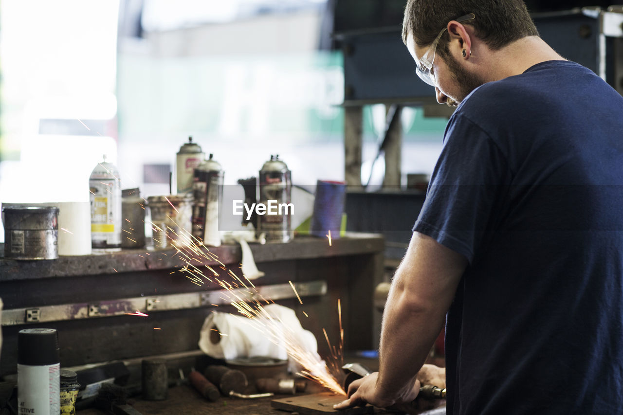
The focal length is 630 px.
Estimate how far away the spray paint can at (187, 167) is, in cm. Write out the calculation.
Endpoints: (197, 143), (177, 192)
Actual size: about 20.8 cm
Size in the image = sqrt((197 - 177)^2 + (192 - 143)^2) = 53 px
Depth = focal length * actual size / size in the image = 630 * 20.8 / 53 = 247.2 cm
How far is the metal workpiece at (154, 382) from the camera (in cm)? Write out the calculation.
Endpoints: (154, 359), (154, 400)
Actual size: about 13.5 cm
Size in the image = 400 - 359 = 41 px
Depth = focal length * actual size / size in the image = 630 * 13.5 / 41 = 207.4 cm
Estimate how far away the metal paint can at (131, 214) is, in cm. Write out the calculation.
Endpoints: (133, 188), (133, 248)
Actual size: about 22.4 cm
Size in the image = 248 - 188 = 60 px
Depth = focal length * actual size / size in the image = 630 * 22.4 / 60 = 235.2 cm
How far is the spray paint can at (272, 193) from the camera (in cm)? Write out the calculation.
Endpoints: (276, 155), (273, 242)
Actual size: about 34.8 cm
Size in the image = sqrt((276 - 273)^2 + (242 - 155)^2) = 87 px
Depth = focal length * actual size / size in the image = 630 * 34.8 / 87 = 252.0 cm
